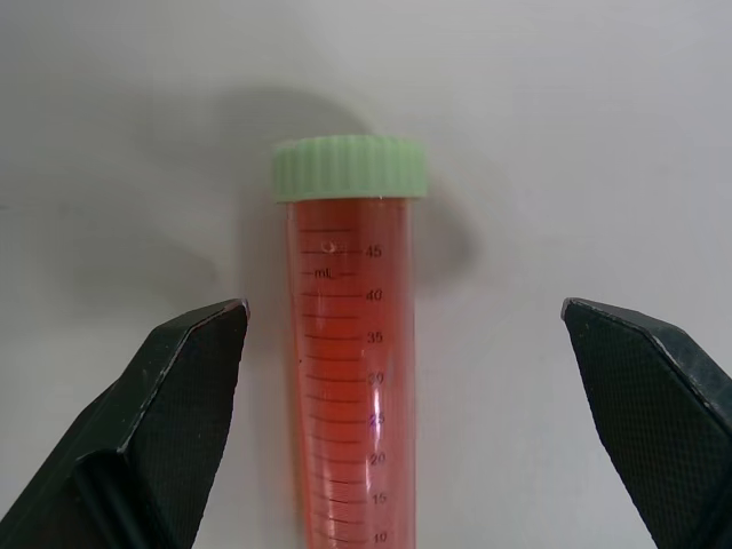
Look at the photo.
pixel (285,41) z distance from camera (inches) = 4.2
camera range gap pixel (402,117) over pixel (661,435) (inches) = 1.8
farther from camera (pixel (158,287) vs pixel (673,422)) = pixel (158,287)
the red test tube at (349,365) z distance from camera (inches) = 3.9
